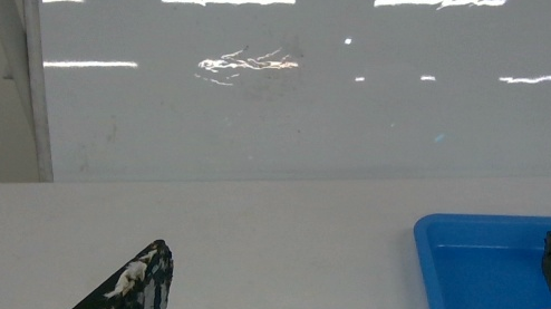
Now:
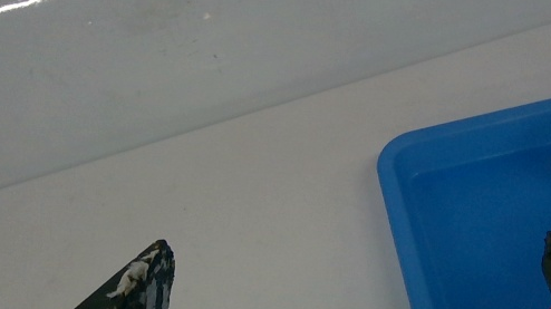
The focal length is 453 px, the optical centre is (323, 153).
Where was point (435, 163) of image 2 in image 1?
[452, 241]
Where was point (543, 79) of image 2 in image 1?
[535, 209]
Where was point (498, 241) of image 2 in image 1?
[493, 300]
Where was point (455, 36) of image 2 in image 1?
[473, 166]
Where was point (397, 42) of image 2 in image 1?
[431, 159]
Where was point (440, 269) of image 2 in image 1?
[449, 308]
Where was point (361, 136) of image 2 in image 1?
[397, 214]
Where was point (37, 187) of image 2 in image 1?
[128, 190]
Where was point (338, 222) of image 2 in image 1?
[375, 264]
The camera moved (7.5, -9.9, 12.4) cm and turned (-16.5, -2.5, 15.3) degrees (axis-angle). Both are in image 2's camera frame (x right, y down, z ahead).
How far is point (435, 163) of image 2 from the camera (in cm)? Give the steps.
Same point in image 1: (452, 241)
Lens distortion: small
With the camera's turn undone = (452, 241) rotated by (16.5, 2.5, -15.3) degrees = (475, 71)
Parallax in y = 71 − 163 = -92 px
Pixels from centre = 71 − 153 = -82 px
Depth = (focal length × move down − pixels from centre × move ahead) ÷ parallax = (453 × (-9.9) − (-82) × 12.4) ÷ (-92) = (-4484.7 − (-1016.8)) ÷ (-92) = -3467.9 ÷ (-92) = 37.7 cm
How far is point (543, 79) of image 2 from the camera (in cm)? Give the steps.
Same point in image 1: (535, 209)
Lens distortion: small
With the camera's turn undone = (535, 209) rotated by (16.5, 2.5, -15.3) degrees = (555, 15)
Parallax in y = 15 − 79 = -64 px
Pixels from centre = 15 − 153 = -138 px
Depth = (focal length × move down − pixels from centre × move ahead) ÷ parallax = (453 × (-9.9) − (-138) × 12.4) ÷ (-64) = (-4484.7 − (-1711.2)) ÷ (-64) = -2773.5 ÷ (-64) = 43.3 cm
